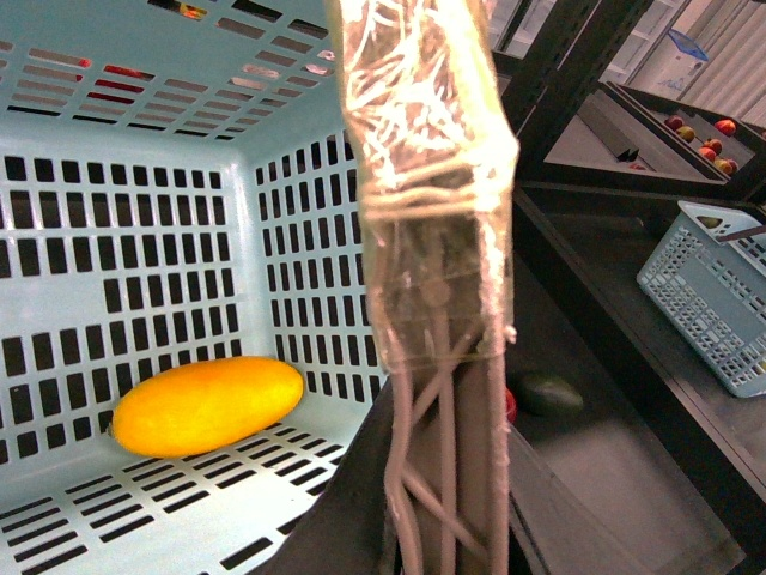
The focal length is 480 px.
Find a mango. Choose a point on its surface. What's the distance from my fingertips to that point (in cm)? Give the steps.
Where the fingertips would meet: at (424, 394), depth ≈ 10.2 cm
Mango: at (205, 405), depth ≈ 29.0 cm
Ahead = object depth − fingertip depth = 29.0 − 10.2 = 18.8 cm
Right of the fingertips ≈ -11.7 cm
Down from the fingertips ≈ 4.7 cm
Total distance = √(ahead² + right² + down²) = √(18.8² + (-11.7)² + 4.7²) = 22.6 cm
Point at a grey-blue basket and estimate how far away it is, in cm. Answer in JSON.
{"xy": [717, 300], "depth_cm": 96.7}
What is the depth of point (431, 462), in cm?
6.6
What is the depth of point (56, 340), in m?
0.28
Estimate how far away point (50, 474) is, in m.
0.27
